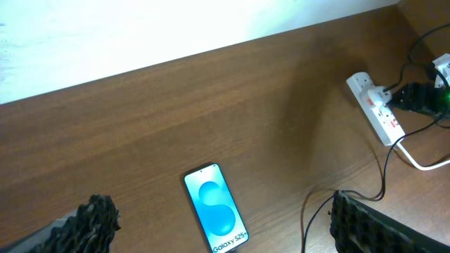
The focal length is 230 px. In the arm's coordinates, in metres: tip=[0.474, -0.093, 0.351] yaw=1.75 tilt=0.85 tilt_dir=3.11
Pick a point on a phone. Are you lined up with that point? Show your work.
Phone: at (226, 232)
Going straight down, the gripper lands at: (179, 212)
Error right in the picture ~ 0.088 m
Error up in the picture ~ -0.032 m
Picture right, in the arm's axes = (cos(yaw), sin(yaw)) = (cos(1.75), sin(1.75)) = (-0.178, 0.984)
Picture up, in the arm's axes = (-sin(yaw), cos(yaw)) = (-0.984, -0.178)
Move = error right * picture right + error up * picture up = 0.088 * (-0.178, 0.984) + (-0.032) * (-0.984, -0.178) = (0.016, 0.092) m
New position = tip + move = (0.474, -0.093) + (0.016, 0.092) = (0.490, -0.001) m
Distance to move = sqrt(0.016**2 + 0.092**2) = 0.093 m
Lined up (within 0.02 m)? 0.093 >= 0.02, so no
